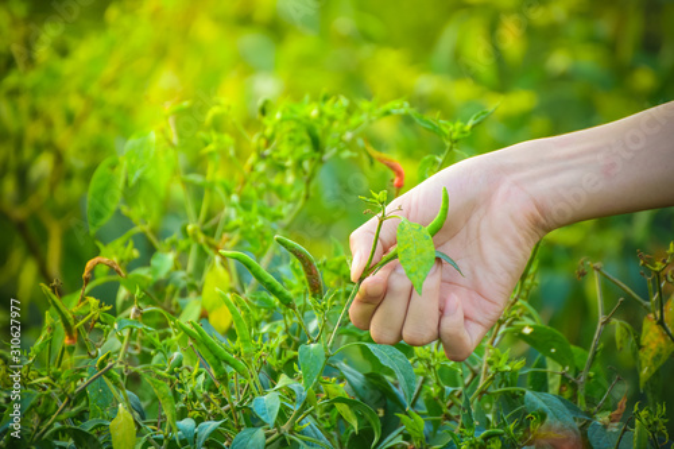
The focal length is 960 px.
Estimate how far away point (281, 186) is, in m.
0.628
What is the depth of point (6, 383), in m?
0.472
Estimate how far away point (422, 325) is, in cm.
53.0
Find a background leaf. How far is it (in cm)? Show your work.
Pixel: (104, 193)
Endpoints: (92, 233), (115, 157)
Span in the image = sqrt((115 - 92)**2 + (233 - 157)**2) = 79 px
Physical span ~ 4.9 cm
Depth = focal length * physical span / span in the image = 960 * 4.9 / 79 = 59.5 cm
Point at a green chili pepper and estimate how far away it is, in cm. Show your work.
Pixel: (429, 228)
Endpoints: (365, 275), (448, 208)
Span in the image = sqrt((448 - 365)**2 + (275 - 208)**2) = 107 px
Physical span ~ 5.4 cm
Depth = focal length * physical span / span in the image = 960 * 5.4 / 107 = 48.4 cm
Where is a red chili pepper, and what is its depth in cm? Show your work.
Pixel: (388, 165)
Endpoints: (365, 142), (403, 185)
Span in the image = sqrt((403 - 365)**2 + (185 - 142)**2) = 57 px
Physical span ~ 3.5 cm
Depth = focal length * physical span / span in the image = 960 * 3.5 / 57 = 58.9 cm
